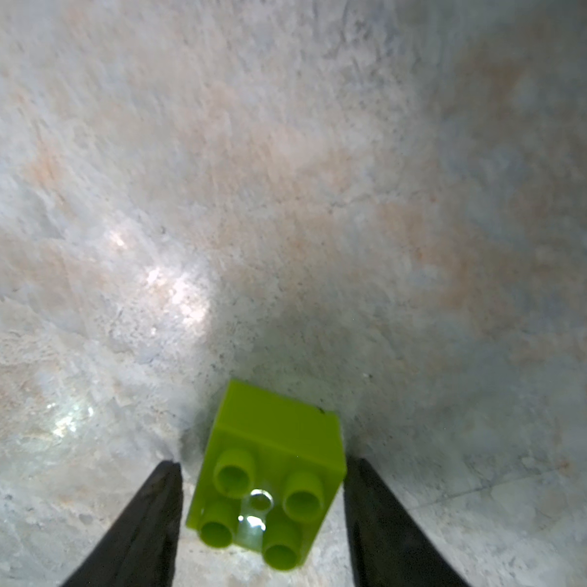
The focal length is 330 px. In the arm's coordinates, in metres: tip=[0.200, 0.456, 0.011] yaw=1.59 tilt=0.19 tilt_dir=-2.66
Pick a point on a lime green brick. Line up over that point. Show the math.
Lime green brick: at (272, 473)
Going straight down, the gripper lands at: (259, 478)
Error right in the image ≈ 0.004 m
Error up in the image ≈ 0.014 m
Image right, in the arm's axes = (cos(yaw), sin(yaw)) = (cos(1.59), sin(1.59)) = (-0.019, 1.000)
Image up, in the arm's axes = (-sin(yaw), cos(yaw)) = (-1.000, -0.019)
Move = error right × image right + error up × image up = 0.004 × (-0.019, 1.000) + 0.014 × (-1.000, -0.019) = (-0.014, 0.004) m
Target = tip + move = (0.200, 0.456) + (-0.014, 0.004) = (0.186, 0.460) m
Distance to move = √((-0.014)² + 0.004²) = 0.015 m
Already lined up (within 0.02 m)? 0.015 < 0.02, so yes
